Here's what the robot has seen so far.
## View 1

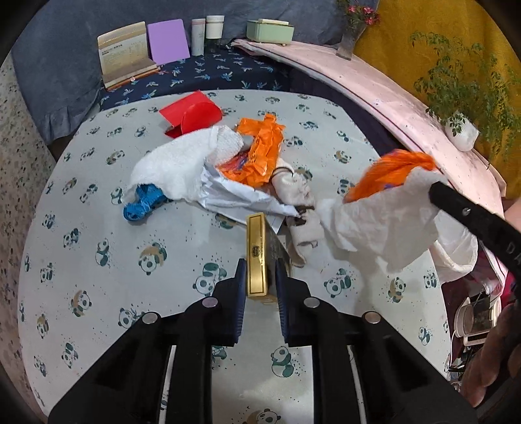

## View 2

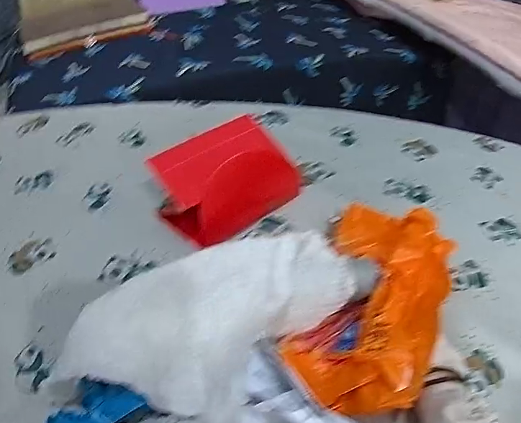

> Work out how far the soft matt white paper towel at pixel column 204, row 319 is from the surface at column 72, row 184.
That's roughly 190 mm.
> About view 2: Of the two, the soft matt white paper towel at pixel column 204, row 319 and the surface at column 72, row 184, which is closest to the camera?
The soft matt white paper towel at pixel column 204, row 319 is closer.
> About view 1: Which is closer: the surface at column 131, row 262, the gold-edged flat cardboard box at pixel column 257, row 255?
The gold-edged flat cardboard box at pixel column 257, row 255.
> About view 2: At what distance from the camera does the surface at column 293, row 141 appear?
Roughly 385 mm.
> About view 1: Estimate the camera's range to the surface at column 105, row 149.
Approximately 266 mm.
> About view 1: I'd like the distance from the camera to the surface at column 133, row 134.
291 mm.
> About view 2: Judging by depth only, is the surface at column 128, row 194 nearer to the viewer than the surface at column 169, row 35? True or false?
True.
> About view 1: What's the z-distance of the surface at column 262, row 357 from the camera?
Close to 150 mm.
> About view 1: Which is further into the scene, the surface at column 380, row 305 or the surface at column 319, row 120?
The farther one is the surface at column 319, row 120.
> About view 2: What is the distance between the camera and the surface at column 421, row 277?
241 mm, roughly.
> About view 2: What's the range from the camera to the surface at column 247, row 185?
About 294 mm.
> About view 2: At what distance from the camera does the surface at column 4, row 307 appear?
Around 245 mm.
